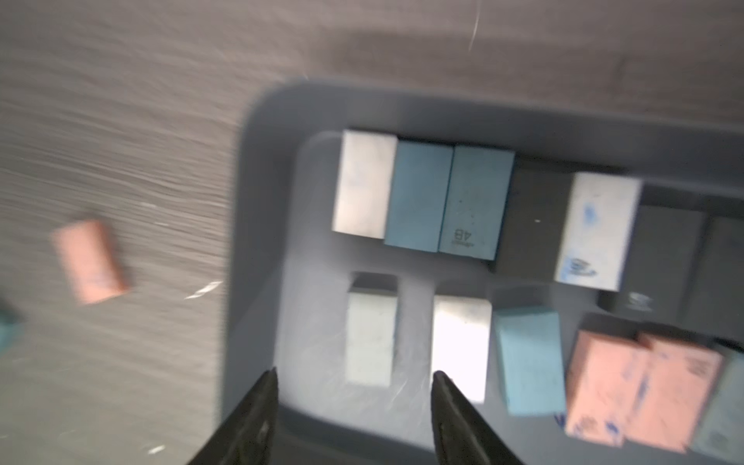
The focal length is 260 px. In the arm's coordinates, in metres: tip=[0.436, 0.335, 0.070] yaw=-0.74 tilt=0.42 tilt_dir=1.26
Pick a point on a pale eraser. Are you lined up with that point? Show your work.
Pale eraser: at (369, 338)
Where the gripper would land: (375, 335)
Offset right in the picture: about -0.003 m
Offset up in the picture: about -0.001 m
Picture right, in the arm's axes = (cos(yaw), sin(yaw)) = (cos(-0.74), sin(-0.74)) = (0.738, -0.674)
Picture up, in the arm's axes = (-sin(yaw), cos(yaw)) = (0.674, 0.738)
Move = offset right * picture right + offset up * picture up = -0.003 * (0.738, -0.674) + (-0.001) * (0.674, 0.738) = (-0.003, 0.001) m
New position = tip + move = (0.436, 0.335) + (-0.003, 0.001) = (0.433, 0.336) m
Length of the move = sqrt((-0.003)^2 + 0.001^2) = 0.003 m
Lined up (within 0.02 m)? 0.003 < 0.02, so yes
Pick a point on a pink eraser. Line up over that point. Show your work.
Pink eraser: at (91, 262)
Where the gripper would land: (375, 335)
Offset right in the picture: about -0.172 m
Offset up in the picture: about 0.028 m
Picture right, in the arm's axes = (cos(yaw), sin(yaw)) = (cos(-0.74), sin(-0.74)) = (0.738, -0.674)
Picture up, in the arm's axes = (-sin(yaw), cos(yaw)) = (0.674, 0.738)
Move = offset right * picture right + offset up * picture up = -0.172 * (0.738, -0.674) + 0.028 * (0.674, 0.738) = (-0.108, 0.137) m
New position = tip + move = (0.436, 0.335) + (-0.108, 0.137) = (0.328, 0.472) m
Length of the move = sqrt((-0.108)^2 + 0.137^2) = 0.174 m
Lined up already (within 0.02 m)? 0.174 >= 0.02, so no
